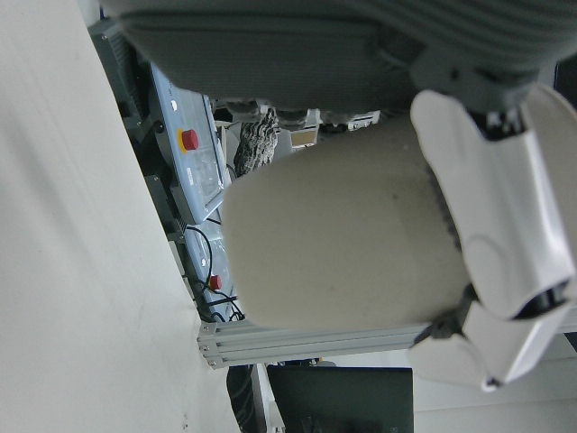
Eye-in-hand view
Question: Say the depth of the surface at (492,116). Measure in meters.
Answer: 0.072 m.

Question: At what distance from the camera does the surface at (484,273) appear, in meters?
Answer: 0.082 m.

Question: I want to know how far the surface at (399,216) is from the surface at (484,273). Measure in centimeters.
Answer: 2.8 cm.

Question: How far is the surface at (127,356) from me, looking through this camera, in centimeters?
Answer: 40.8 cm.

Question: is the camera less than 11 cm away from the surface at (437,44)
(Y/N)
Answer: Y.

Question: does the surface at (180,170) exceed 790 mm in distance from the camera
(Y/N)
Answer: N.

